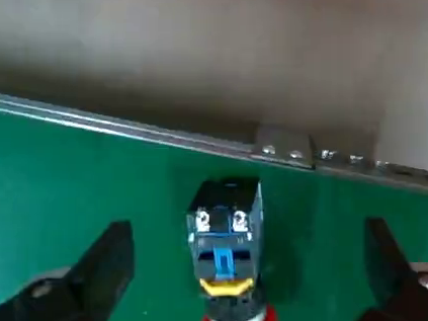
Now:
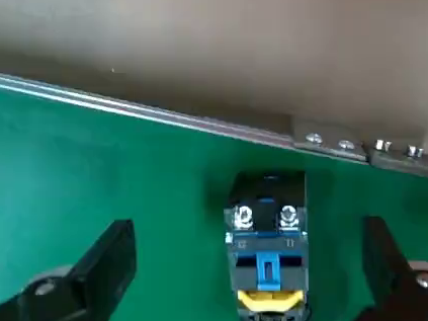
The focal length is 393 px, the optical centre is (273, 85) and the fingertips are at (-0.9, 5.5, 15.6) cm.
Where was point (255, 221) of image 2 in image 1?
[212, 224]
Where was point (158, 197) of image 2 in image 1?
[137, 201]
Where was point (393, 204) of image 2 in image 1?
[334, 204]
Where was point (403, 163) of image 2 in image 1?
[340, 171]
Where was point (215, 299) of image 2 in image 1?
[184, 284]
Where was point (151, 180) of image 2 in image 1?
[130, 187]
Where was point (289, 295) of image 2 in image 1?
[241, 282]
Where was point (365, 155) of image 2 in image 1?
[311, 164]
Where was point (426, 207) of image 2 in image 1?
[361, 206]
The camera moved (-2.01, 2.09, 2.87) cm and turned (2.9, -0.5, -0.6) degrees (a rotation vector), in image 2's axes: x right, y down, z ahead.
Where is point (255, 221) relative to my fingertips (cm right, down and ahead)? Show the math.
In image 1: (212, 224)
Lens distortion: small
With the camera's turn undone = (212, 224) rotated by (-2.9, 0.5, 0.6) degrees = (213, 246)
Parallax in x = 213 - 255 = -42 px
Pixels from centre = 213 - 273 = -60 px
Depth = (focal length * move right - pixels from centre * move ahead) / parallax = (393 * (-2.01) - (-60) * 2.87) / (-42) = (-789.93 - (-172.2)) / (-42) = -617.73 / (-42) = 14.7 cm
Right of the camera = (x - centre x) * depth / focal length = (255 - 273) * 14.7 / 393 = -0.7 cm
Down from the camera = (y - centre y) * depth / focal length = (221 - 85) * 14.7 / 393 = 5.1 cm
From the fingertips = (right, down, depth) - fingertips = (-0.7, 5.1, 14.7) - (-0.9, 5.5, 15.6) = (0.2, -0.4, -0.9) cm
If I closed now, would that point be between the fingertips? yes
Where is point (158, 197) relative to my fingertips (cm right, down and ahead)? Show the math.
In image 1: (137, 201)
Lens distortion: small
With the camera's turn undone = (137, 201) rotated by (-2.9, 0.5, 0.6) degrees = (137, 221)
Parallax in y = 221 - 197 = 24 px
Pixels from centre = 221 - 85 = 136 px
Depth = (focal length * move down - pixels from centre * move ahead) / parallax = (393 * 2.09 - 136 * 2.87) / 24 = (821.37 - 390.32) / 24 = 431.05 / 24 = 18.0 cm
Right of the camera = (x - centre x) * depth / focal length = (158 - 273) * 18.0 / 393 = -5.3 cm
Down from the camera = (y - centre y) * depth / focal length = (197 - 85) * 18.0 / 393 = 5.1 cm
From the fingertips = (right, down, depth) - fingertips = (-5.3, 5.1, 18.0) - (-0.9, 5.5, 15.6) = (-4.4, -0.4, 2.4) cm
If I closed now, would that point be between the fingertips? no
